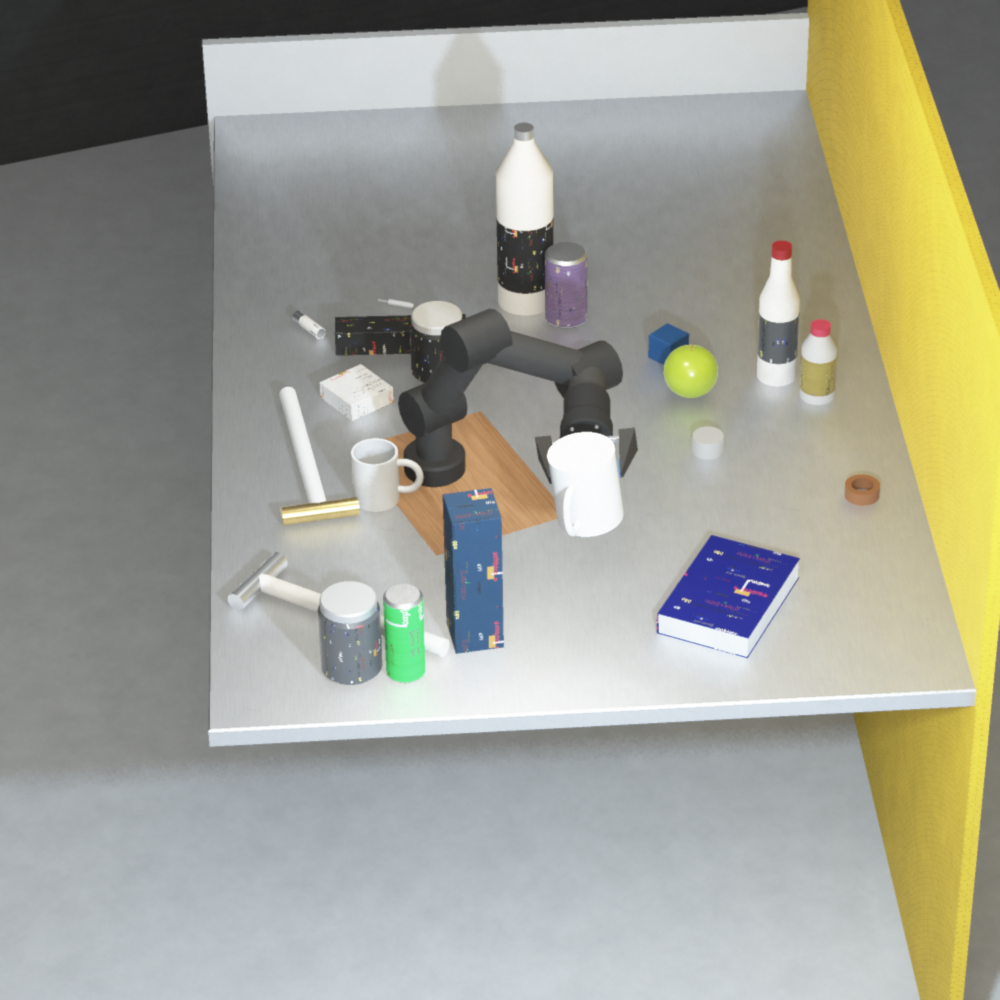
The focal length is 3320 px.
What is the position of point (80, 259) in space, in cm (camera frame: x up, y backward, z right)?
(48.8, -674.2, -85.2)

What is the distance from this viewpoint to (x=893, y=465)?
4845 mm

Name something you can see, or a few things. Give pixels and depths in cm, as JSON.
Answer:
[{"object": "hammer", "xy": [309, 473], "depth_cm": 480.7}, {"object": "mug", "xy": [585, 484], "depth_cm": 442.1}]

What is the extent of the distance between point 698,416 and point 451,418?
1.344ft

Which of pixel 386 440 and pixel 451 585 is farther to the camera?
pixel 386 440

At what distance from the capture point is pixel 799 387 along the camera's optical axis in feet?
16.439

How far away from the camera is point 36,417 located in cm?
629.1

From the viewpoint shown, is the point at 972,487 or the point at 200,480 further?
the point at 200,480

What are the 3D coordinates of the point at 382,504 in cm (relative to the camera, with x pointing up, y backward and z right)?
(-0.6, -476.4, -16.9)

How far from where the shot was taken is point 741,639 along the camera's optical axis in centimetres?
447.9

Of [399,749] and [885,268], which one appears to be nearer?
[885,268]

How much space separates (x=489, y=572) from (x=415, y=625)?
0.125 m

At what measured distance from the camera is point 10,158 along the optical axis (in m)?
7.047

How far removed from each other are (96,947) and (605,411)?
1249 millimetres

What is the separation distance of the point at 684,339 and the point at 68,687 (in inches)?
51.21

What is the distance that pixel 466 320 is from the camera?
4583mm

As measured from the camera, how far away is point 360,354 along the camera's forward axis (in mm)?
5097

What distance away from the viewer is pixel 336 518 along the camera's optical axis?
4.755m
